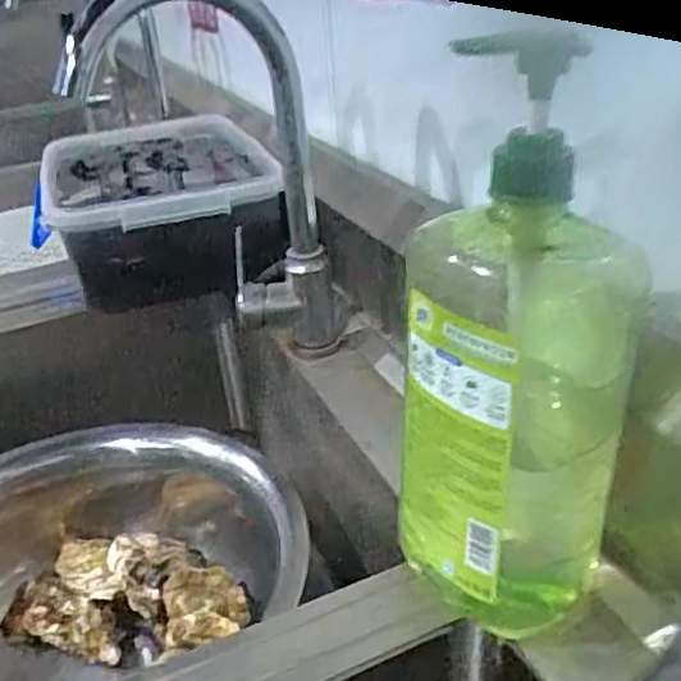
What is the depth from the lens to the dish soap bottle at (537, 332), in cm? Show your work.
Opposite edges: (533, 30), (518, 638)
Real size across the line of sight ≈ 30.3 cm
Size in the image = √((533 - 518)² + (638 - 30)²) = 608 px
Focal length ≈ 720 px
Depth = focal length × real size / size in the image = 720 × 30.3 / 608 = 35.9 cm
